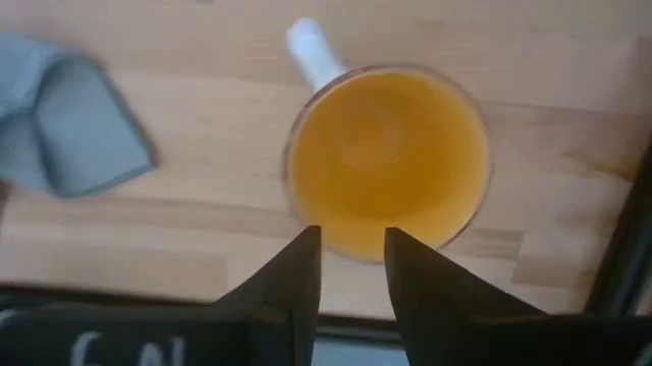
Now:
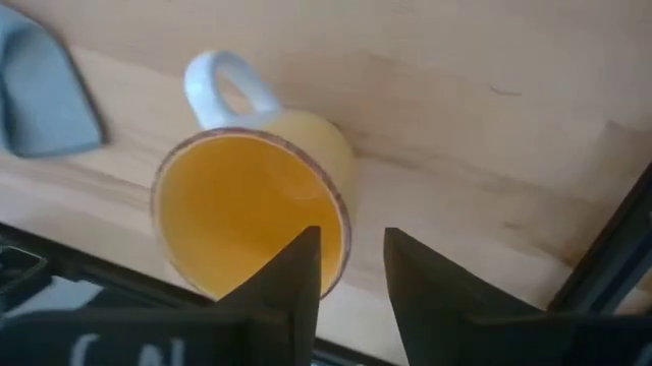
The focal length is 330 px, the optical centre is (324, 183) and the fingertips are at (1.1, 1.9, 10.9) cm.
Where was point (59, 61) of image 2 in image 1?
[98, 87]
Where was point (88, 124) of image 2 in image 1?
[134, 147]
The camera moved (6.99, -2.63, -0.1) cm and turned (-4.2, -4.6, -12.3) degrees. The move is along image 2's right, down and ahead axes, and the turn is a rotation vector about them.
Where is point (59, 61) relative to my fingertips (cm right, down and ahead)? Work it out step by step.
Match in image 1: (98, 87)
Lens distortion: small
With the camera's turn undone = (98, 87) rotated by (4.2, 4.6, 12.3) degrees = (156, 23)
Parallax in x = 156 − 59 = 97 px
Pixels from centre = 156 − 324 = -168 px
Depth = (focal length × move right − pixels from centre × move ahead) ÷ parallax = (330 × 6.99 − (-168) × (-0.1)) ÷ 97 = (2306.7 − 16.8) ÷ 97 = 2289.9 ÷ 97 = 23.6 cm
Right of the camera ≈ -19.2 cm
Down from the camera ≈ -8.9 cm
Offset = (right, down, depth) − fingertips = (-19.2, -8.9, 23.6) − (1.1, 1.9, 10.9) = (-20.3, -10.8, 12.7) cm
Is that point where the fingertips would close? no
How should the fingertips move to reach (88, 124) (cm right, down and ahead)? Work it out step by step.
Match in image 1: (134, 147)
Lens distortion: small
With the camera's turn undone = (134, 147) rotated by (4.2, 4.6, 12.3) degrees = (179, 88)
Parallax in x = 179 − 88 = 91 px
Pixels from centre = 179 − 324 = -145 px
Depth = (focal length × move right − pixels from centre × move ahead) ÷ parallax = (330 × 6.99 − (-145) × (-0.1)) ÷ 91 = (2306.7 − 14.5) ÷ 91 = 2292.2 ÷ 91 = 25.2 cm
Right of the camera ≈ -18.2 cm
Down from the camera ≈ -4.6 cm
Offset = (right, down, depth) − fingertips = (-18.2, -4.6, 25.2) − (1.1, 1.9, 10.9) = (-19.3, -6.5, 14.3) cm
Is that point where the fingertips would close? no
